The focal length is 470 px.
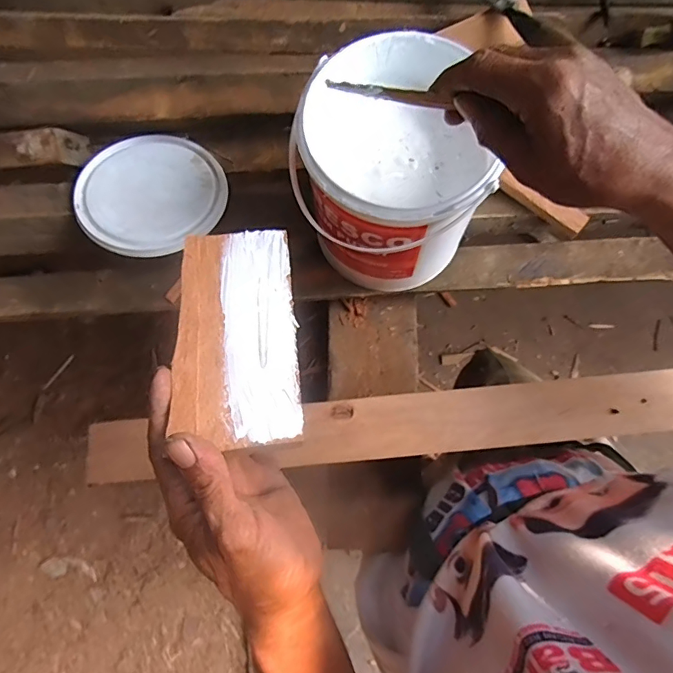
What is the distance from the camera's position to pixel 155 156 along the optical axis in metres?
0.58

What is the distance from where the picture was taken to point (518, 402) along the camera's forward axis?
1.424 ft

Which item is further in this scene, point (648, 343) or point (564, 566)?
point (648, 343)

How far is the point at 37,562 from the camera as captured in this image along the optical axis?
1219 millimetres

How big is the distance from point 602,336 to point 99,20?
4.377ft

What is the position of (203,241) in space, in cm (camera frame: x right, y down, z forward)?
(-9.5, -6.8, 33.8)

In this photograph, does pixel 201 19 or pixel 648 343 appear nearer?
pixel 201 19

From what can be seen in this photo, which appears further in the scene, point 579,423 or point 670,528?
point 579,423

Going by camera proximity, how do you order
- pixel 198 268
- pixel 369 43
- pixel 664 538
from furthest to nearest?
1. pixel 369 43
2. pixel 198 268
3. pixel 664 538

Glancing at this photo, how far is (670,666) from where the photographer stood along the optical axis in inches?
7.30

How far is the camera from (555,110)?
0.26 m

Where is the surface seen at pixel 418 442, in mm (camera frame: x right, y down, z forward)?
(75, 97, 434)

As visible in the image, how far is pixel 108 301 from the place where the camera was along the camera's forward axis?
56.0cm

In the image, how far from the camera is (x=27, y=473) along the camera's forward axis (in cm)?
124.6

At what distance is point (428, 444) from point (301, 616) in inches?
7.58

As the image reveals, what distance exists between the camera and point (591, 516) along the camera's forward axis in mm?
308

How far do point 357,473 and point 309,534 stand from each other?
8.36 inches

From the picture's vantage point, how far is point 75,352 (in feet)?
4.24

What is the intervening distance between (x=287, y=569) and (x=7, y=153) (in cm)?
59.0

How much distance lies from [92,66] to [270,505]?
63.3 cm

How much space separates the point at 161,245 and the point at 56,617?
1.15 metres

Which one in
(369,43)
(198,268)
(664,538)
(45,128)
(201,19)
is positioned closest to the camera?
(664,538)

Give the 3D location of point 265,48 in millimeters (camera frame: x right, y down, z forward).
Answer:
(-93, -376, 618)
